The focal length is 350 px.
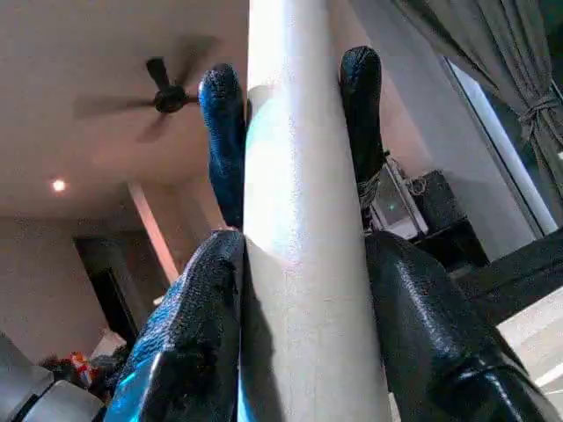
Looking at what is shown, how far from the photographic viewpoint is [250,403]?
8.1 cm

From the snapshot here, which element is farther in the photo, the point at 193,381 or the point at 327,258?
the point at 327,258

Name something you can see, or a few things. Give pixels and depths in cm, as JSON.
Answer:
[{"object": "leg", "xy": [303, 265], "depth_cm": 8.8}]

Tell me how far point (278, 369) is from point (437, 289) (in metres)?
0.04

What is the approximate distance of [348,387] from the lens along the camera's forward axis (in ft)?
0.25

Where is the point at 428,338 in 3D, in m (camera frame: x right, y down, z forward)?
(0.028, 0.024, 0.066)

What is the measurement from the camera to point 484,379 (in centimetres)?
5.7

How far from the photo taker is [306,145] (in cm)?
10.5

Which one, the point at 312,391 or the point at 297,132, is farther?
the point at 297,132

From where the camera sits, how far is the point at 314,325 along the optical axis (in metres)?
0.08

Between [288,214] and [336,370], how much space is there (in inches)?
1.60

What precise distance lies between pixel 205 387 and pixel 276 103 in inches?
3.39

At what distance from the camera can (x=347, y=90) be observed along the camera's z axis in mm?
122

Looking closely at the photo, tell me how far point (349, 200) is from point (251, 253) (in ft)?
0.10

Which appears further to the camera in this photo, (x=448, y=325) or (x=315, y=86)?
(x=315, y=86)

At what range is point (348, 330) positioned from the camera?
8.2 cm

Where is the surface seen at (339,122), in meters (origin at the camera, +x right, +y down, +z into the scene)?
(0.019, -0.031, 0.115)

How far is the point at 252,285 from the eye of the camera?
0.299 ft
